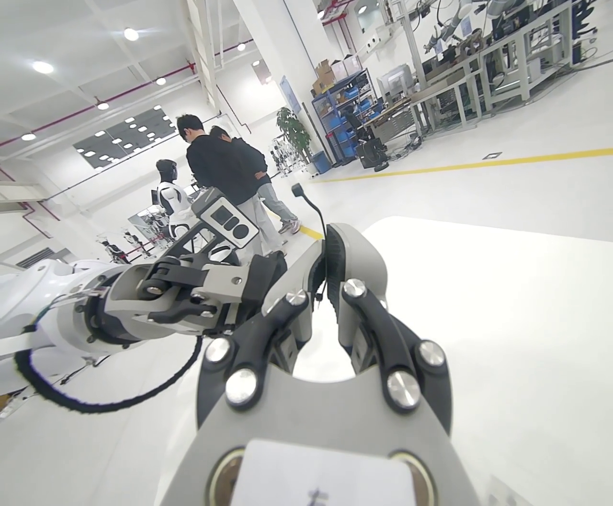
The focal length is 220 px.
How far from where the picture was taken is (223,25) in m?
4.86

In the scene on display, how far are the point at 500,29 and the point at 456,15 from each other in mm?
687

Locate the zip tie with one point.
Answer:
(316, 212)

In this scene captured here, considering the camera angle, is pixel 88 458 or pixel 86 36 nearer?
pixel 88 458

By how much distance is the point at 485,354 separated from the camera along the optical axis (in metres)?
0.22

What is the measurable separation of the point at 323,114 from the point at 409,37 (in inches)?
79.81

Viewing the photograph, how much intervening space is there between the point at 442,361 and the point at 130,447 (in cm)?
215.9

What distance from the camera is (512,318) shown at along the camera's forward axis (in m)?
0.24

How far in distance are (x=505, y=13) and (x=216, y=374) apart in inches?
171.32

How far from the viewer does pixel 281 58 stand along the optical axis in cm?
438.6

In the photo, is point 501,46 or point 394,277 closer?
point 394,277

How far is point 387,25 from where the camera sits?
10.679 ft

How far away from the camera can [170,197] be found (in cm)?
225.7

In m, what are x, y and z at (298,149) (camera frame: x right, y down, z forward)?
(-0.672, -2.221, 5.393)

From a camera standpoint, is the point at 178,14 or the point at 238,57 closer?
the point at 178,14

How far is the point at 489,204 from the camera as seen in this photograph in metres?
1.51

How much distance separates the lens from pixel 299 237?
2.69 m

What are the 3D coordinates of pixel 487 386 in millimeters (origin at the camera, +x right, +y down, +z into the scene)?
(151, 140, 199)
